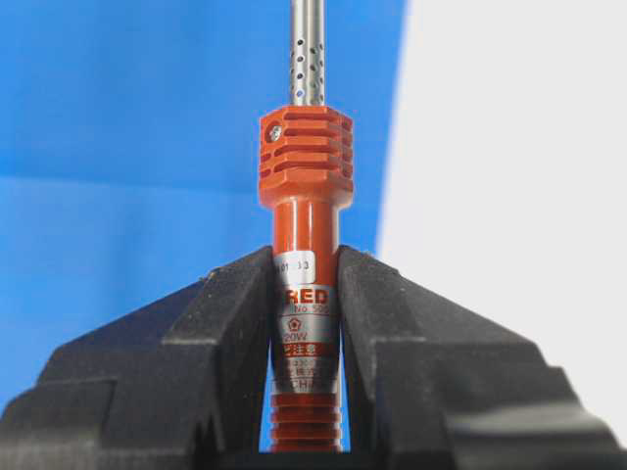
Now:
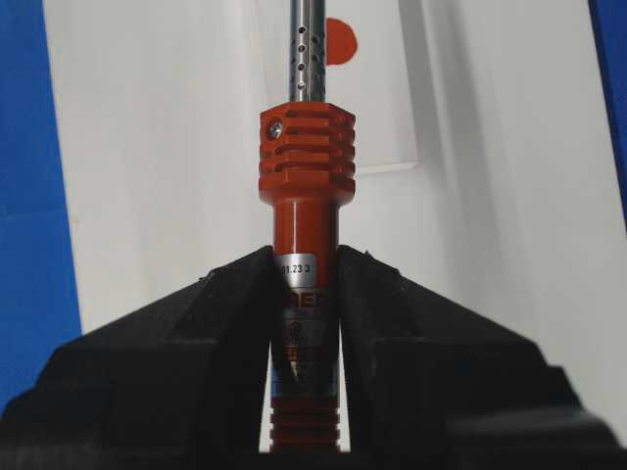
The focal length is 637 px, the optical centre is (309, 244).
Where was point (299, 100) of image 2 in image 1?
moved
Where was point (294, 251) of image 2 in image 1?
moved
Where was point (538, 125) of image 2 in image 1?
out of view
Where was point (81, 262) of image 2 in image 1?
[393, 258]
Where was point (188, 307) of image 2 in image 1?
on the gripper
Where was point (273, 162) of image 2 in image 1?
moved
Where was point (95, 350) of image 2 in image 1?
on the gripper
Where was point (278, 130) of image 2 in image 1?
moved
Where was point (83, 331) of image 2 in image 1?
hidden
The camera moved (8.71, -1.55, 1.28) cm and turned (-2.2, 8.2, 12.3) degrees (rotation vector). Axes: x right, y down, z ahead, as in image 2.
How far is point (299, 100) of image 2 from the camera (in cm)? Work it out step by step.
In image 1: it moved, so can't triangulate
Depth ≈ 15.7 cm
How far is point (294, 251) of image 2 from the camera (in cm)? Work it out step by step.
In image 1: it moved, so can't triangulate
Depth ≈ 15.1 cm
